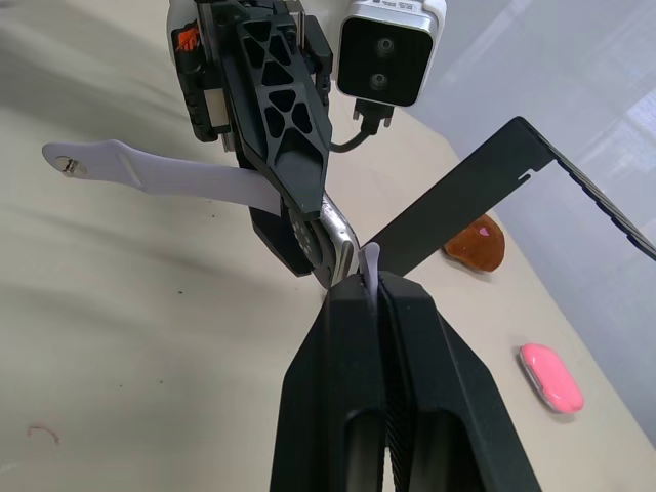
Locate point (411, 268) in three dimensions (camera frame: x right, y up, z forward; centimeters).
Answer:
(6.3, -1.9, 30.0)

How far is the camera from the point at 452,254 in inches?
19.08

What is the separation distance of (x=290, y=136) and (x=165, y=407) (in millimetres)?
125

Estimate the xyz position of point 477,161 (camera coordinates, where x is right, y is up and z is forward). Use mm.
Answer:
(84, 45, 225)

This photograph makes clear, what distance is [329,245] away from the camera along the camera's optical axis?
0.367 ft

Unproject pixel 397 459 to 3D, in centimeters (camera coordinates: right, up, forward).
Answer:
(1.2, -3.6, 6.7)

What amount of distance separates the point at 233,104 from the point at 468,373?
0.327ft

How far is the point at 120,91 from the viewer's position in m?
0.286

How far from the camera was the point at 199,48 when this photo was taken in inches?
5.86

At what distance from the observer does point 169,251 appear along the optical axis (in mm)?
222

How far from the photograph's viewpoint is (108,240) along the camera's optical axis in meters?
0.202

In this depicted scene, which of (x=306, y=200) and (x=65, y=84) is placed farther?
(x=65, y=84)

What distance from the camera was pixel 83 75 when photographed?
27.2cm

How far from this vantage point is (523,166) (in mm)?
220

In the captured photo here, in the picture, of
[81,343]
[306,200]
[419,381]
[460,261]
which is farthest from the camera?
[460,261]

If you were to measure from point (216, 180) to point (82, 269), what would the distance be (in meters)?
0.098

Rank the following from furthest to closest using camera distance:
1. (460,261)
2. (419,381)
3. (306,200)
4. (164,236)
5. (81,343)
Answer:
(460,261) → (164,236) → (81,343) → (306,200) → (419,381)

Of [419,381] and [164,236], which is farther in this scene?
[164,236]

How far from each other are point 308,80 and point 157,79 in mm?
255

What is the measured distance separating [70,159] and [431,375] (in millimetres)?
133

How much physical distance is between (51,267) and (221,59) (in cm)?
12.0

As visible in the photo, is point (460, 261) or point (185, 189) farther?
point (460, 261)

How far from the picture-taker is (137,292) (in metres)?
0.193
